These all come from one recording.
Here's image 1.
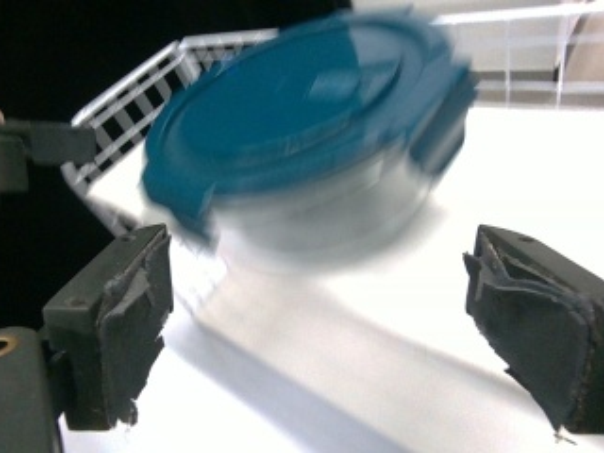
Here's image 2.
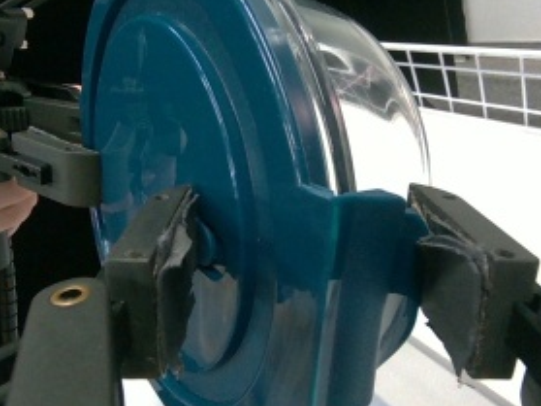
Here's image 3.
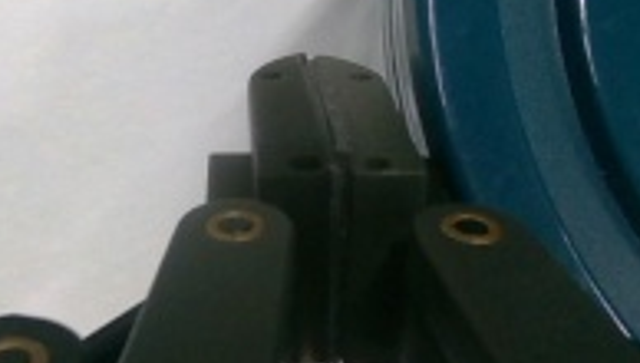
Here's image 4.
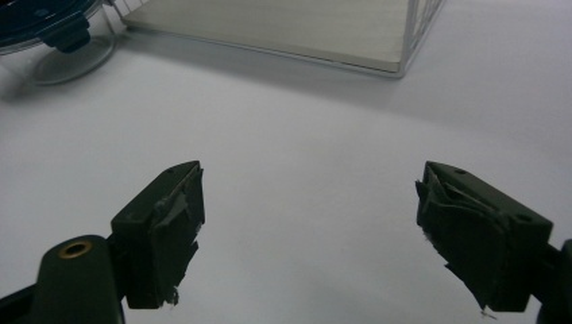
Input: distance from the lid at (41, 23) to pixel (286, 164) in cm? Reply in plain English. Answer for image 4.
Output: That's roughly 30.5 cm.
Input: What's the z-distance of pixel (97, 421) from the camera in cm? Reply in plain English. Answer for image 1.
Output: It's about 7.1 cm away.
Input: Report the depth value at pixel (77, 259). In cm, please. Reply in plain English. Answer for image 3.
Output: Looks like 13.7 cm.
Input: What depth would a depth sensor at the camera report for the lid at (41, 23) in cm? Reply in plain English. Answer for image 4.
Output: Estimated at 30.3 cm.
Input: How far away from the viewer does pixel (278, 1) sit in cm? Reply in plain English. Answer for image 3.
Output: The depth is 15.3 cm.
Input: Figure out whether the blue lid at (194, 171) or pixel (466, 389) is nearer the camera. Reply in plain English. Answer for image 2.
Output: Pretty sure it's the blue lid at (194, 171).
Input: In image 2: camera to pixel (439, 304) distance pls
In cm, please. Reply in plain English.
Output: That's 8.0 cm.
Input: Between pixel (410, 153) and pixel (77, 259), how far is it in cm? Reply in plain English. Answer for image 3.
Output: About 7.7 cm, straight-line.
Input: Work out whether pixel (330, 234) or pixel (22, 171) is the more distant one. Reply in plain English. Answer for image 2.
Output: Probably pixel (22, 171).
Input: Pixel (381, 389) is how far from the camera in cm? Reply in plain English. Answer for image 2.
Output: Close to 37.2 cm.
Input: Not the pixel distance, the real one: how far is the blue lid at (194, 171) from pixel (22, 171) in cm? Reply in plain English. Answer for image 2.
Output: Estimated: 10.7 cm.
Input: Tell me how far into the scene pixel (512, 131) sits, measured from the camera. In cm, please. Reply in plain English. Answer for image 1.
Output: Estimated at 49.4 cm.
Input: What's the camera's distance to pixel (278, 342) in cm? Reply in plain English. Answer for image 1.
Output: Looks like 39.6 cm.
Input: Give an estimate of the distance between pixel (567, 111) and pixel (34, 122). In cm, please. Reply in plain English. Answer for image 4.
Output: The distance is about 47.5 cm.
